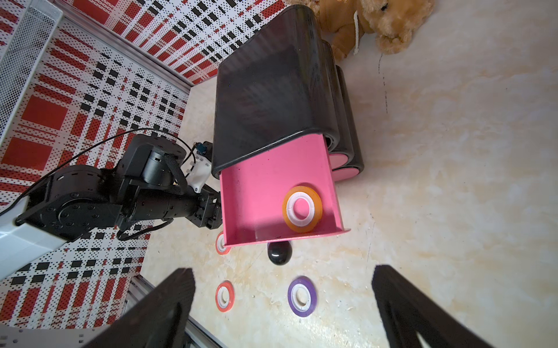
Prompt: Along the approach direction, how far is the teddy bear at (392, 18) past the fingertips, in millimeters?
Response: 337 mm.

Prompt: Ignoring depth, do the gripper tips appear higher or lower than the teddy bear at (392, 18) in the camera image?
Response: The gripper tips are lower in the camera image.

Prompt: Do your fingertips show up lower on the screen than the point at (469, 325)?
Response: No.

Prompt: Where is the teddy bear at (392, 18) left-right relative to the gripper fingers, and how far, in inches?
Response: Should be 7.2 in to the right.

